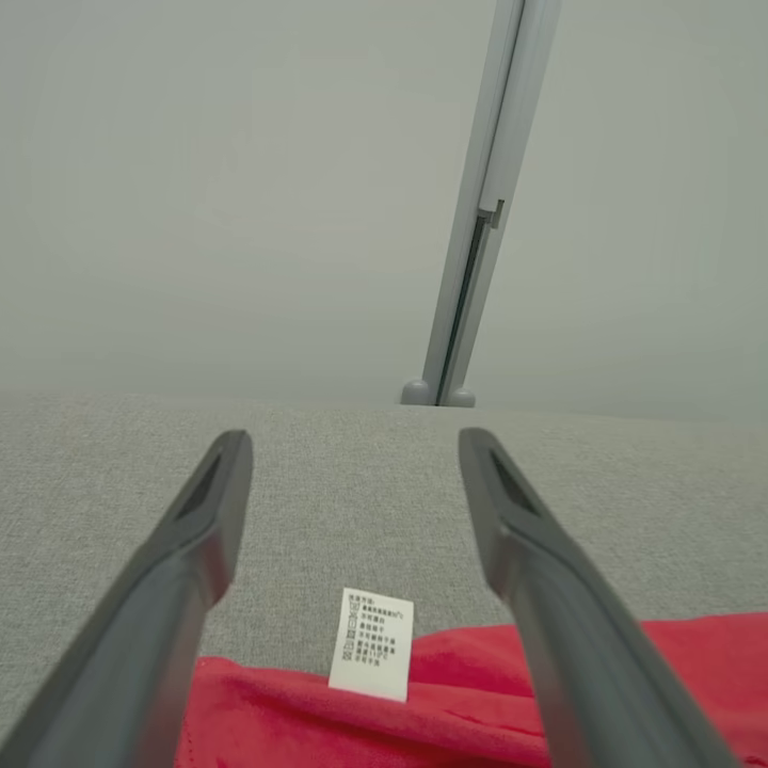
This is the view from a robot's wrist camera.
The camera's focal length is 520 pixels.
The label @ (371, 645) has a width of 0.026 m.
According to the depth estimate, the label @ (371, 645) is 0.176 m from the camera.
